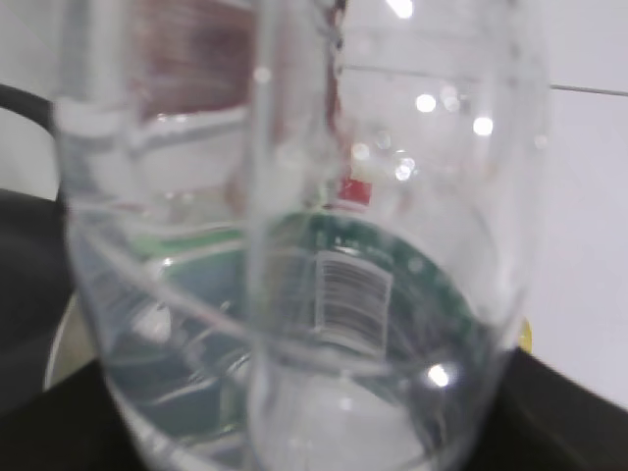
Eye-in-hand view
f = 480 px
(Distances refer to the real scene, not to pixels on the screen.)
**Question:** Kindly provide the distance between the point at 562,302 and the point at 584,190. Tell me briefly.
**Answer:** Around 7.6 centimetres, point to point.

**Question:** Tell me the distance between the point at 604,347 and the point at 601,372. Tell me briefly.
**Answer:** I'd say 1.6 centimetres.

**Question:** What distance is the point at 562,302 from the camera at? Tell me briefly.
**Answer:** Estimated at 32.2 centimetres.

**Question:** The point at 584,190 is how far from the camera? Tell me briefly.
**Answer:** 32.4 centimetres from the camera.

